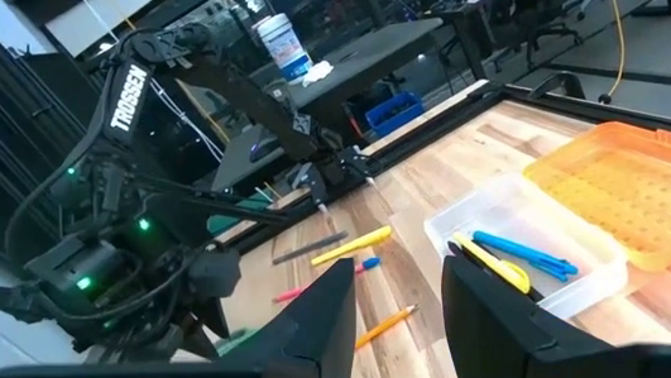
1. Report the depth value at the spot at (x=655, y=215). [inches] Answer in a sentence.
From the look of it, the spot at (x=655, y=215) is 14.4 inches from the camera.
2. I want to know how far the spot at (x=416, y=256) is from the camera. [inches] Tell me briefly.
The spot at (x=416, y=256) sits 20.6 inches from the camera.
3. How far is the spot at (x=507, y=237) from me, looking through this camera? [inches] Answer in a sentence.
Measured from the camera, the spot at (x=507, y=237) is 17.8 inches away.
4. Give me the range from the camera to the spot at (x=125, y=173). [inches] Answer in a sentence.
The distance from the camera to the spot at (x=125, y=173) is 17.4 inches.
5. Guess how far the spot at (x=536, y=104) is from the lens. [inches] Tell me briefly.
The spot at (x=536, y=104) is at a depth of 26.7 inches.
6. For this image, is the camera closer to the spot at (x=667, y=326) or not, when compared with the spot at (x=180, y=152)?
Yes.
